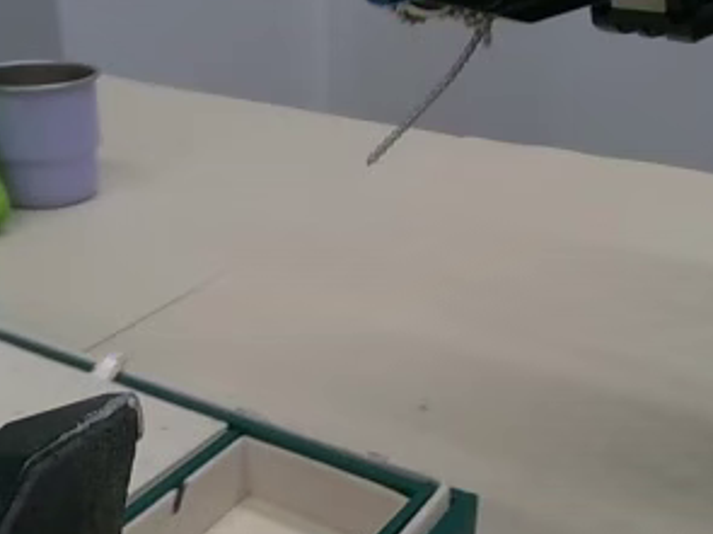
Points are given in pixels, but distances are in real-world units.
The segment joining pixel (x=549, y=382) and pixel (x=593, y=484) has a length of 7.0 centimetres.
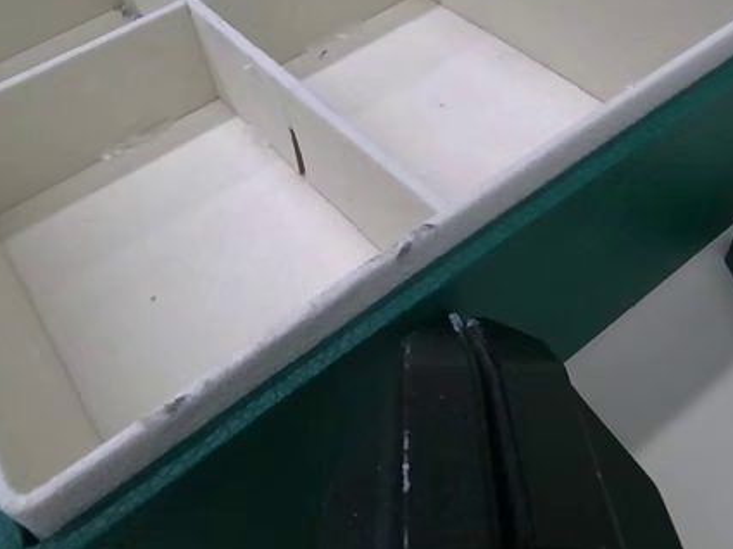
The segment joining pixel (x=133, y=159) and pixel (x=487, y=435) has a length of 16.9 centimetres.
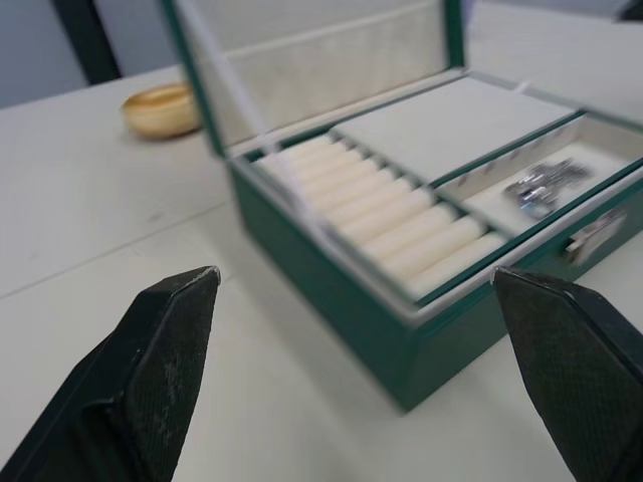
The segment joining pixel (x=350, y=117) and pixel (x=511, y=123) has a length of 10.6 centimetres.
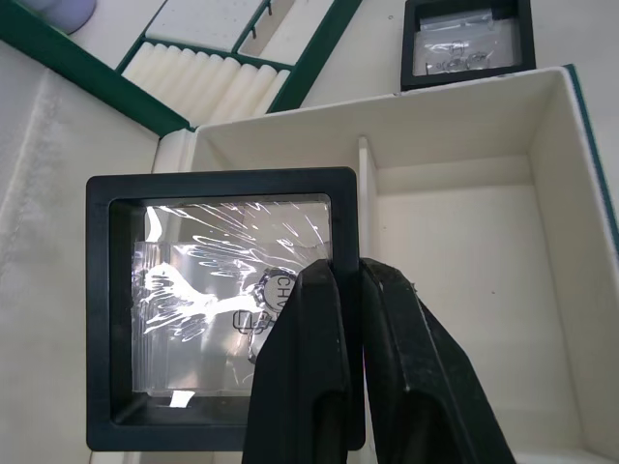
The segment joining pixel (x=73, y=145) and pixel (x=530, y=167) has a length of 20.9 centimetres.
